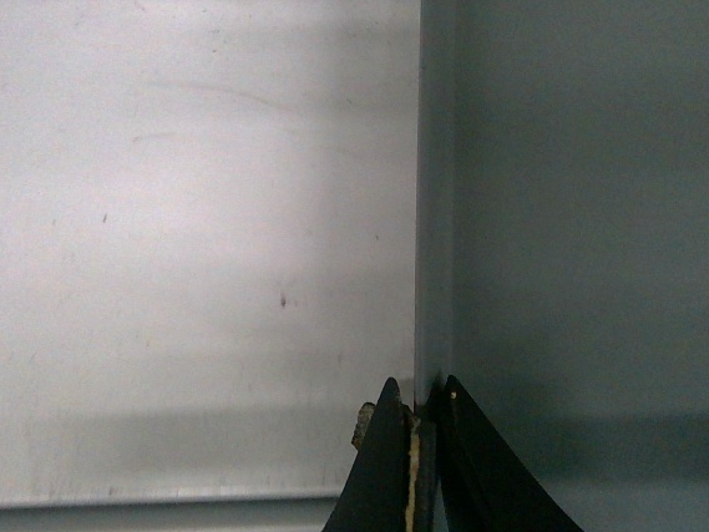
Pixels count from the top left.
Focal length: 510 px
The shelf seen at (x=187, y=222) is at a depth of 110 mm.
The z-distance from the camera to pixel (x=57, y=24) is 115 mm.
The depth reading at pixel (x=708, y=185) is 109 mm.
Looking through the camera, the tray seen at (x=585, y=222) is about 106 mm away.
